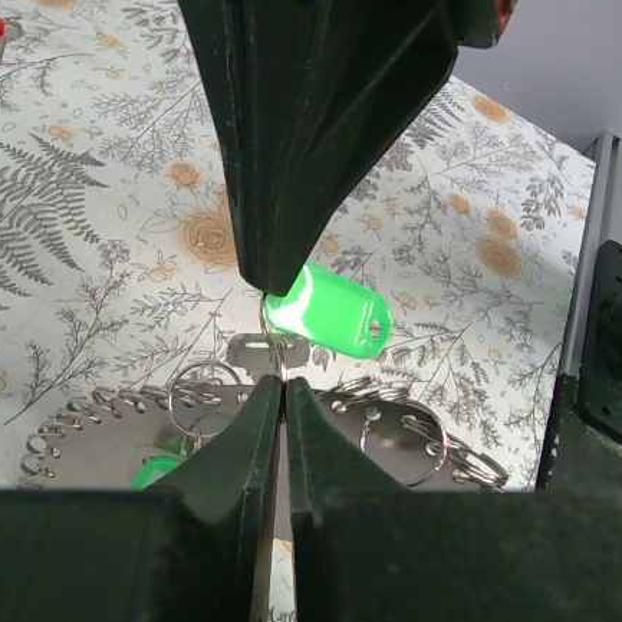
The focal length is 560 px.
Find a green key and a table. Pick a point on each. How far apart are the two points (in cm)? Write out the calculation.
Green key: pixel (328, 318), depth ≈ 16.5 cm
Table: pixel (6, 253), depth ≈ 29.1 cm
Difference across the image ≈ 16.5 cm
Depth difference = 29.1 − 16.5 = 12.6 cm
Straight-line distance = √(difference across the image² + depth difference²) = √(16.5² + 12.6²) = 20.8 cm
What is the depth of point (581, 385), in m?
0.37
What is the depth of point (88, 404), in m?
0.26
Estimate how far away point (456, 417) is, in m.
0.33
